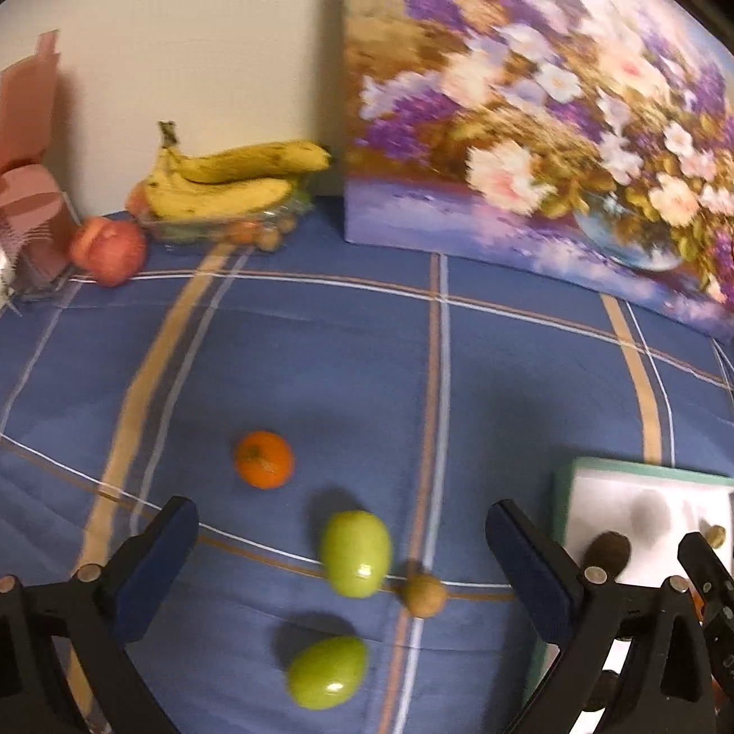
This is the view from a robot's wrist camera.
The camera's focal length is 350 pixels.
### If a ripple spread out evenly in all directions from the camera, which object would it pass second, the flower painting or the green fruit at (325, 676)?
the flower painting

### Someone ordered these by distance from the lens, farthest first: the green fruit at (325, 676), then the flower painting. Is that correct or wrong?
wrong

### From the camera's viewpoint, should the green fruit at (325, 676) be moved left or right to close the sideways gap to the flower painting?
right

